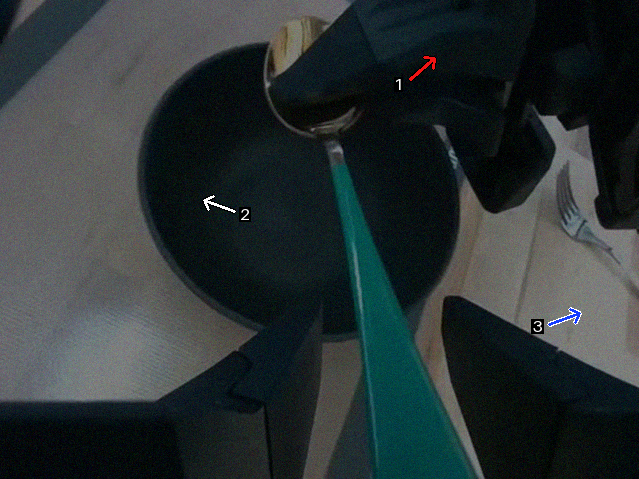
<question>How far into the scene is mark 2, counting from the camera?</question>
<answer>23.3 cm.</answer>
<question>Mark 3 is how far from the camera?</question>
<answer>31.0 cm.</answer>
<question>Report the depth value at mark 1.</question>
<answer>12.9 cm.</answer>
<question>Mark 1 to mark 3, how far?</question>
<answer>26.6 cm.</answer>
